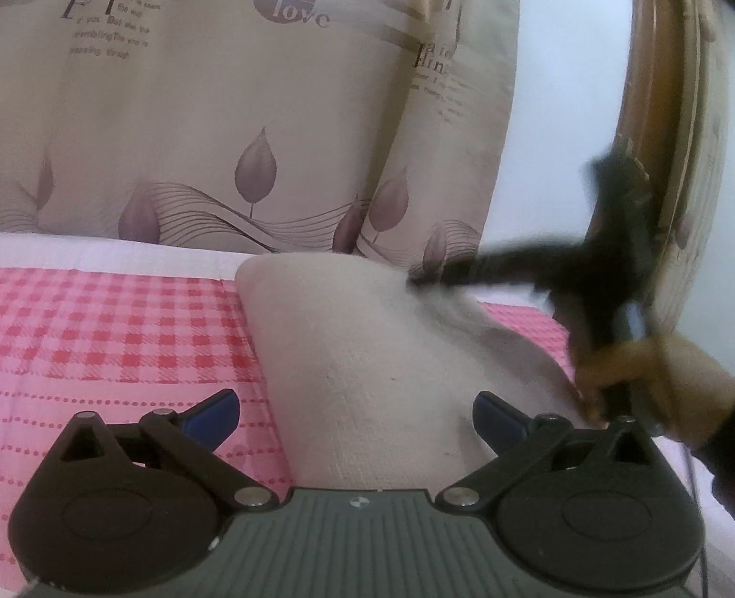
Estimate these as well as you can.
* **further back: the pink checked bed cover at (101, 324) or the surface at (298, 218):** the surface at (298, 218)
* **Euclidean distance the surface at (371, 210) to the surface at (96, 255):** 34.7 cm
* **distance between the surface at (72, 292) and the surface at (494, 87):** 61.0 cm
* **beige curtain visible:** yep
